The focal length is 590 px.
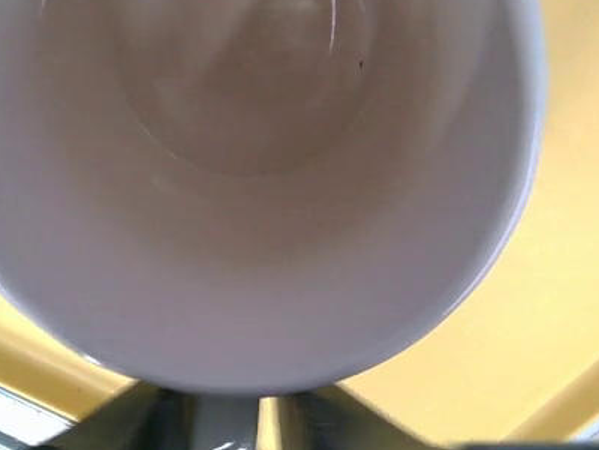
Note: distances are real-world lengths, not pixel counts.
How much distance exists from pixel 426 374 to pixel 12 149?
16.3 cm

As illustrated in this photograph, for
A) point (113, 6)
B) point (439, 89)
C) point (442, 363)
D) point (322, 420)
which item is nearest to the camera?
point (322, 420)

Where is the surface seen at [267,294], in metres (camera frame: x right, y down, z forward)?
(-0.006, 0.013, 0.105)

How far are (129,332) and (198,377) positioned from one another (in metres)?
0.013

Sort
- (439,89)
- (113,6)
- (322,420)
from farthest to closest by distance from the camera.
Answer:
(113,6) → (439,89) → (322,420)

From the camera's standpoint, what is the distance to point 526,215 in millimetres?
187

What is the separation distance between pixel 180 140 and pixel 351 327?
7.9 cm

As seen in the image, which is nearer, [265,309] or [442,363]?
[265,309]

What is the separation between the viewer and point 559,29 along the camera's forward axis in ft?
0.539

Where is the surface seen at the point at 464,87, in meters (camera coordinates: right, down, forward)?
(0.027, -0.022, 0.100)

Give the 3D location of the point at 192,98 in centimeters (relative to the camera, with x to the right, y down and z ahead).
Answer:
(-2.7, -3.2, 15.1)

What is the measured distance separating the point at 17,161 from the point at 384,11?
87 millimetres

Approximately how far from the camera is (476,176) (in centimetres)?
9.5

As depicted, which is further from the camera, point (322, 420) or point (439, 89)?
point (439, 89)

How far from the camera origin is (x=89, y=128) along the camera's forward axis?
125mm

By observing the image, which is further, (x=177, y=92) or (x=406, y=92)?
(x=177, y=92)

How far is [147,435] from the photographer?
0.080m

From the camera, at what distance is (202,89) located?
15.1cm

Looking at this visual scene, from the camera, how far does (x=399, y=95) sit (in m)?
0.129

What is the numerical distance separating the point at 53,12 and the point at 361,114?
0.073 meters

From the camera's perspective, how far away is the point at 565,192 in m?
0.184

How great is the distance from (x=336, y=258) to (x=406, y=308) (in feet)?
0.064

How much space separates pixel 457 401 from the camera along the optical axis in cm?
21.7
